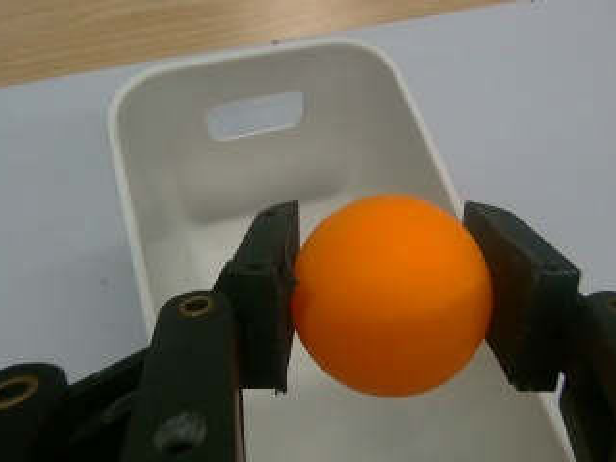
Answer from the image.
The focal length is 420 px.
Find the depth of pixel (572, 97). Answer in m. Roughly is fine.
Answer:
Roughly 0.27 metres.
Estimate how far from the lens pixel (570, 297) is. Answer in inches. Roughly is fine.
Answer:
Roughly 3 inches.
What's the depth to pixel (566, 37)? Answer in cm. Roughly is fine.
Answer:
Roughly 30 centimetres.
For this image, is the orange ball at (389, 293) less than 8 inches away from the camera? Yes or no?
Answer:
Yes.
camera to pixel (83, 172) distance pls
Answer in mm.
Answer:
Roughly 244 millimetres.
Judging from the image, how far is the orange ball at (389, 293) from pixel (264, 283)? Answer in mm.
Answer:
Roughly 24 millimetres.
